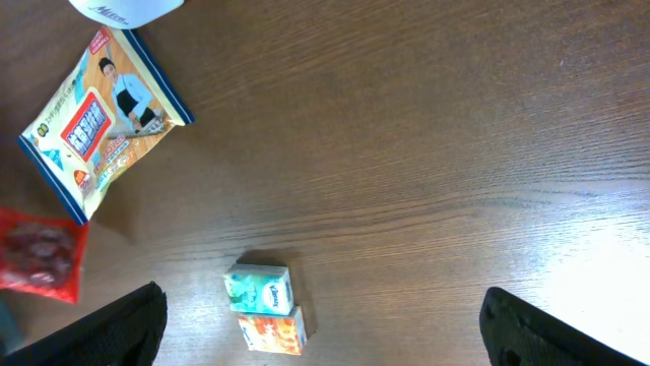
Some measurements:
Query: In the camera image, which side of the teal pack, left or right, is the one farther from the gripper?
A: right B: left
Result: B
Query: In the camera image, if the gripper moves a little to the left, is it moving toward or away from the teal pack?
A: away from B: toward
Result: B
